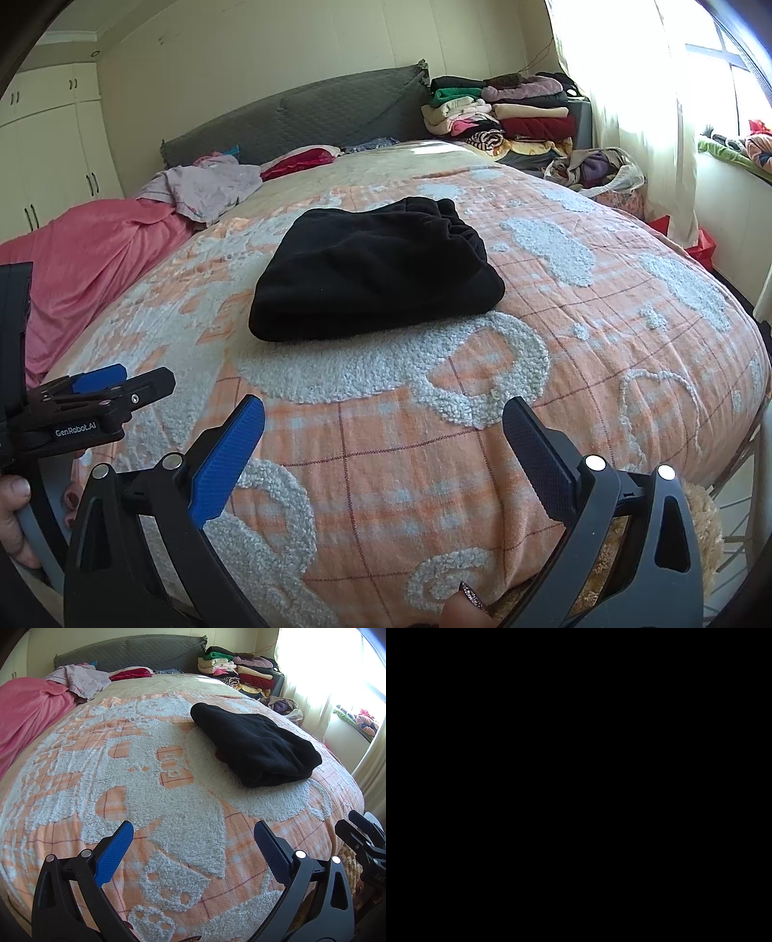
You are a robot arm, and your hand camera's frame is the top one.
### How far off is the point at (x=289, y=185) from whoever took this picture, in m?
1.093m

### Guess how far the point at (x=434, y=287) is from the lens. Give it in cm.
21.2cm

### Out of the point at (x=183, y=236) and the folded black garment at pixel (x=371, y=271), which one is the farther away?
the point at (x=183, y=236)

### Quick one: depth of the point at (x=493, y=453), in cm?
14.9cm

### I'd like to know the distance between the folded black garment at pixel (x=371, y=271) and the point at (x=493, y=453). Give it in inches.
5.9in

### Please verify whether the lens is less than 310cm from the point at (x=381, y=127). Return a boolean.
true

